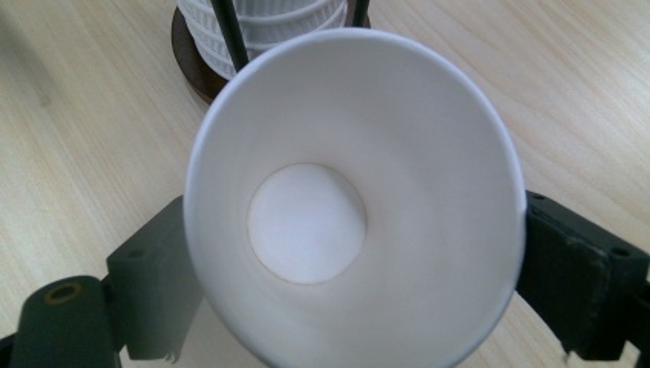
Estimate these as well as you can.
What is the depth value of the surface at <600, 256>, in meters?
0.062 meters
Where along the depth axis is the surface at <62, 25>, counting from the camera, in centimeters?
18.6 centimeters
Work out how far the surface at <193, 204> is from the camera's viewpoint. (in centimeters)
6.1 centimeters
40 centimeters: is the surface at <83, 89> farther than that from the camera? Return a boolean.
false
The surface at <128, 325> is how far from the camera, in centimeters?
6.6 centimeters
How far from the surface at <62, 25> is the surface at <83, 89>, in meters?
0.044 meters
